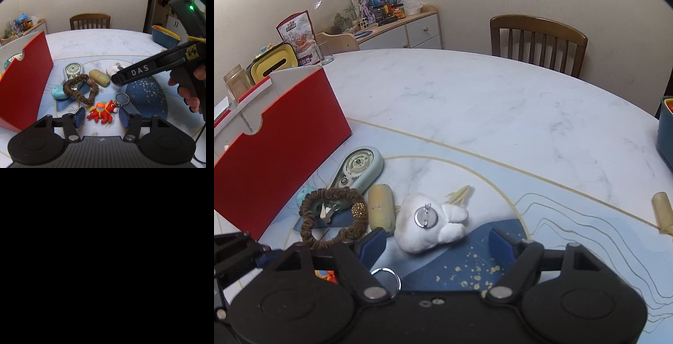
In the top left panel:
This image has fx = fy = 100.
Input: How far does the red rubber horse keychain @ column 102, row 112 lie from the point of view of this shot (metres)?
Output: Approx. 0.152 m.
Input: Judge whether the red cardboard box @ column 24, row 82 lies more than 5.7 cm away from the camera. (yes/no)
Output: Yes.
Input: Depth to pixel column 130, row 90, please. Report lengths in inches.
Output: Approx. 7.9 in.
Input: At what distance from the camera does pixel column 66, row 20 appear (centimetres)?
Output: Approx. 88.2 cm.
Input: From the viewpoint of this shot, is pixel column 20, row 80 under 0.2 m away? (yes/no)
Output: Yes.
